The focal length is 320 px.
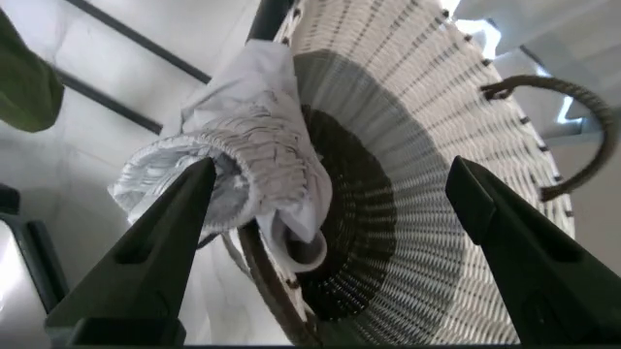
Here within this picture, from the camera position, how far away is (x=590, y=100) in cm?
29.5

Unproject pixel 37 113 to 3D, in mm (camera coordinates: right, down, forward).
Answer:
(-274, -62, 314)

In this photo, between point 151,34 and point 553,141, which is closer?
point 151,34

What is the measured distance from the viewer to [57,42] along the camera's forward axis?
1.954ft

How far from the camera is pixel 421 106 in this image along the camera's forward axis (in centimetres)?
44.9

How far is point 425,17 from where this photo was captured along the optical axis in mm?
360

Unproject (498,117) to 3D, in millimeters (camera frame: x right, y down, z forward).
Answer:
(229, -68, 372)

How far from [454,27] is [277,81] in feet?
0.76

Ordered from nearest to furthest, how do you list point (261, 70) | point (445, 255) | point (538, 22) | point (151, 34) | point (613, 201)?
point (261, 70)
point (445, 255)
point (151, 34)
point (613, 201)
point (538, 22)

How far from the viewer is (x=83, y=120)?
598mm

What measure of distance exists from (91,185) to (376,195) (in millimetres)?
554

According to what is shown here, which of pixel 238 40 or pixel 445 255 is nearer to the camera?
pixel 445 255

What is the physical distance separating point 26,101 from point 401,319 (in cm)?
56.5

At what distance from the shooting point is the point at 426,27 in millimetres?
367

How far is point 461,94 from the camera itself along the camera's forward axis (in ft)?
1.28

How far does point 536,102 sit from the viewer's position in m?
1.08

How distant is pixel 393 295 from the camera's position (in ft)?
1.81

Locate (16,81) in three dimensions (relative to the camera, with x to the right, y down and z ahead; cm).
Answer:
(-25.5, -8.1, 27.1)

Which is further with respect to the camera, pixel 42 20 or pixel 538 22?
pixel 538 22

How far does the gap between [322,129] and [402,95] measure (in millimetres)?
181

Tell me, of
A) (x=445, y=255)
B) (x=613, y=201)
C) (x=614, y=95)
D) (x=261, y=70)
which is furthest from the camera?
(x=614, y=95)

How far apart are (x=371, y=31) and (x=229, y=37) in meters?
0.42

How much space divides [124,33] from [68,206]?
0.36m
